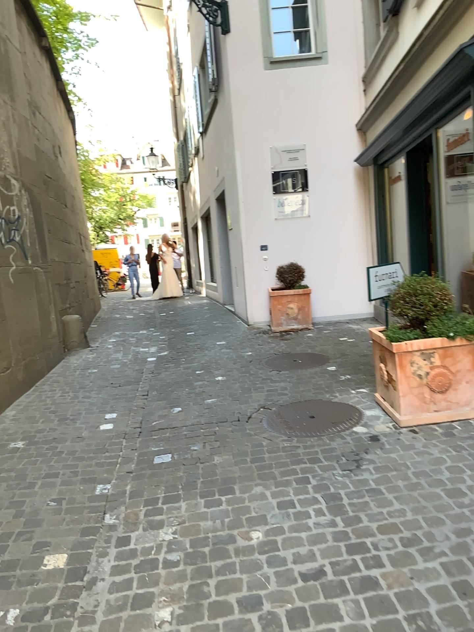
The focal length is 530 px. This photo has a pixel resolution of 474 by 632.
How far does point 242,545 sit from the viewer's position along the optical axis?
2332 millimetres

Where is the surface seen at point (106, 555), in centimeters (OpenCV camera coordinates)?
(-59, 109, 237)

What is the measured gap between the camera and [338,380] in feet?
15.0

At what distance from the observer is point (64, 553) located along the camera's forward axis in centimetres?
241

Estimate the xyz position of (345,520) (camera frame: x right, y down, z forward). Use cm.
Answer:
(50, 95, 243)

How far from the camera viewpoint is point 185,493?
284 centimetres

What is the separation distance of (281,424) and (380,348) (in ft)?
2.82

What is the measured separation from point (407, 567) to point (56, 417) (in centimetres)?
298

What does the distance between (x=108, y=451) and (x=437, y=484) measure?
2034mm

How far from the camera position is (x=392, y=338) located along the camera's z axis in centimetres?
343

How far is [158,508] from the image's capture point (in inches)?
107

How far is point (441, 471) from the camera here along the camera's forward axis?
2766mm

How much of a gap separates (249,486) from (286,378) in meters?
2.03

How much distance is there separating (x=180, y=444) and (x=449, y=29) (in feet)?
11.9

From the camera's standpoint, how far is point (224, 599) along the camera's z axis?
2018 mm

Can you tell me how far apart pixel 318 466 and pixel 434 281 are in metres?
1.49

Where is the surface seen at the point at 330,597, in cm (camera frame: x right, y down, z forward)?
(35, 105, 196)

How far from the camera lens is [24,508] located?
9.20 ft
